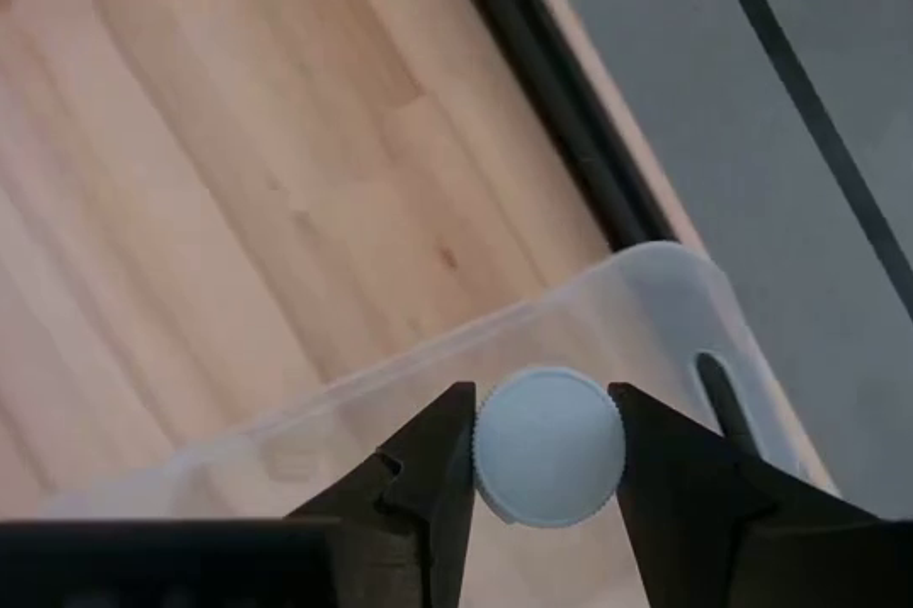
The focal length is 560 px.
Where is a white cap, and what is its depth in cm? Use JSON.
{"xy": [546, 430], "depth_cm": 9.8}
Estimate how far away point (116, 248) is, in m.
0.201
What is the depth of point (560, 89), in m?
0.230
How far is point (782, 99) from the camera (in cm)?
116.5
